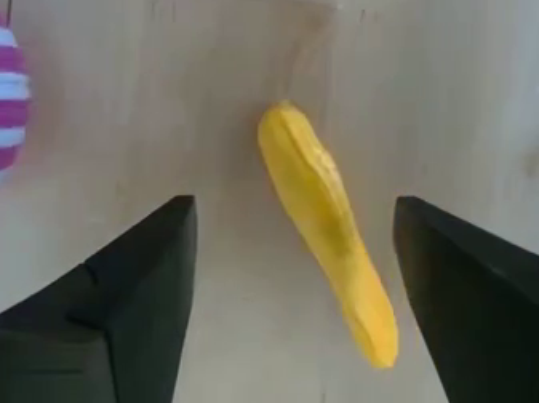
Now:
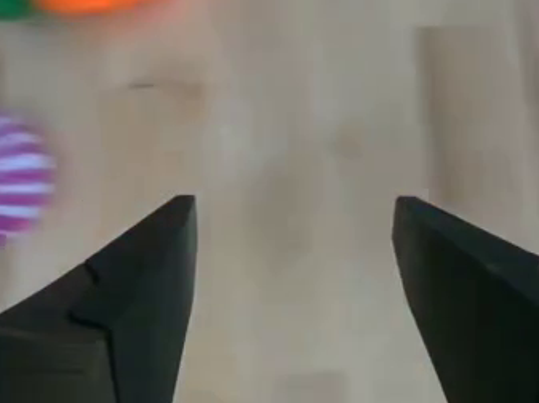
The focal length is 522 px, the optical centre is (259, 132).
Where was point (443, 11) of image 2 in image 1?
out of view
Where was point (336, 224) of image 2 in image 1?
hidden
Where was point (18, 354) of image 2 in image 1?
on the gripper
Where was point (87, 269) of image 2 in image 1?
on the gripper
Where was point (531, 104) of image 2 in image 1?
out of view
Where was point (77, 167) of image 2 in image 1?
[77, 104]
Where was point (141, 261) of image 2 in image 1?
on the gripper
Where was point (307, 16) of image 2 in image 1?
out of view
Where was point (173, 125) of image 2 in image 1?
[255, 68]
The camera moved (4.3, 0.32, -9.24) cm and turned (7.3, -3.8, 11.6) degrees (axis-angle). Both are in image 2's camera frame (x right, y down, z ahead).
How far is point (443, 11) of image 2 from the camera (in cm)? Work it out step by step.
Same point in image 1: out of view, so can't triangulate
Depth by eye ≈ 21.8 cm
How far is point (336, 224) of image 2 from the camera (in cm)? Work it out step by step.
Same point in image 1: hidden, so can't triangulate
Depth by eye ≈ 21.5 cm
